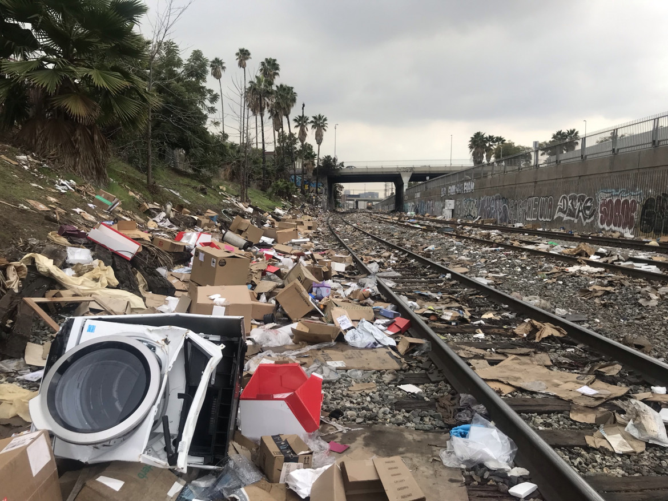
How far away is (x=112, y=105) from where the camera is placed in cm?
1006

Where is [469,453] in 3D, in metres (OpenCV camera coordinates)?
(0.89, 1.33, 2.82)

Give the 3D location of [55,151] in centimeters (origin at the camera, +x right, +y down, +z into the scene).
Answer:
(-700, -249, 1082)

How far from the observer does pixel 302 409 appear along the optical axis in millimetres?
2969

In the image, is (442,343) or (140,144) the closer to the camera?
(442,343)

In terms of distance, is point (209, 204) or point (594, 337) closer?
point (594, 337)

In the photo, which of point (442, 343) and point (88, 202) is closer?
point (442, 343)

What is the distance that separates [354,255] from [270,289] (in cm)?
546

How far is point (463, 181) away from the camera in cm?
3606

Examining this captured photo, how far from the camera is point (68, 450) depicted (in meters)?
2.10

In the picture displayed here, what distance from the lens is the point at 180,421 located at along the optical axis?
7.34ft

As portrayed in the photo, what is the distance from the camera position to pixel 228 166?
116 ft

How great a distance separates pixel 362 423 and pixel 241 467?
3.76ft

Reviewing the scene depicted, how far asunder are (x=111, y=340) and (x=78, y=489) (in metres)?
0.70

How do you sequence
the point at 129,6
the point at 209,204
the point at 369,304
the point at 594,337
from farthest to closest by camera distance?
the point at 209,204 > the point at 129,6 > the point at 369,304 > the point at 594,337

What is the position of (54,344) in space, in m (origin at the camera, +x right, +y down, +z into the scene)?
(-1.53, 0.51, 2.35)

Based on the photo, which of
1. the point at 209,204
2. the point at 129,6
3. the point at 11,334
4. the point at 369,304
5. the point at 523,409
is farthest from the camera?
the point at 209,204

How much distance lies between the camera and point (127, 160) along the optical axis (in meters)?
20.3

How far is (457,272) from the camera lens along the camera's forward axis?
31.9ft

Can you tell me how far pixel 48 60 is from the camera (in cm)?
941

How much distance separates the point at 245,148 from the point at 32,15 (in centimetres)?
1276

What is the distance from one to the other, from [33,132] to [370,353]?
10.5 m

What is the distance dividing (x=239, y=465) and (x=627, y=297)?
23.9 ft
